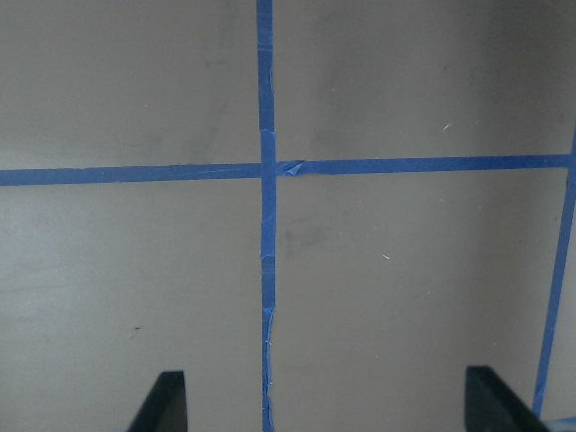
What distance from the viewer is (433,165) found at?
1.071 feet

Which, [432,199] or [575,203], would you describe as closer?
[432,199]

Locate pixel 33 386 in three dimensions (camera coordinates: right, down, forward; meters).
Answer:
(-0.174, 0.117, 0.314)

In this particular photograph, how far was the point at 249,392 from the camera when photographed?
1.133 feet

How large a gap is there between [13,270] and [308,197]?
19.6cm

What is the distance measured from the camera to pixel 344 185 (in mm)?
318

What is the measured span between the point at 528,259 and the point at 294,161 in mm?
203

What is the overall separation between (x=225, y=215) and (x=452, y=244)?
0.171 m

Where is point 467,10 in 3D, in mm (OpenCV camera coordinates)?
(119, -136, 303)

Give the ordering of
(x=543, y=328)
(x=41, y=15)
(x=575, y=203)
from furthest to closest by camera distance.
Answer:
(x=543, y=328)
(x=575, y=203)
(x=41, y=15)

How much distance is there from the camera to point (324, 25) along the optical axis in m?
0.290

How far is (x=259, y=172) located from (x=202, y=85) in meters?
0.066

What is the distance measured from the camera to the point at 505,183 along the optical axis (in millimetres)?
340

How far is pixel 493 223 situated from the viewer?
0.346 m

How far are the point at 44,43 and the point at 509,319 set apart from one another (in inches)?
15.11

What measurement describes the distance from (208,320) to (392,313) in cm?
13.8

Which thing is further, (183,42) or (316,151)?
(316,151)

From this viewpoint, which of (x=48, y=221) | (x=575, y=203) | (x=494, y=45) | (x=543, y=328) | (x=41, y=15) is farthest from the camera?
(x=543, y=328)

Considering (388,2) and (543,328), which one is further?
(543,328)

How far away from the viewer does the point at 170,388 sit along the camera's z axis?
5.23 inches

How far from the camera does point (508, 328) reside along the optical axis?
1.223ft

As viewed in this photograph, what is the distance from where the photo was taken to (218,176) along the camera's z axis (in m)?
0.301

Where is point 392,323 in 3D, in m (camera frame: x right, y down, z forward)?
(0.080, 0.083, 0.352)
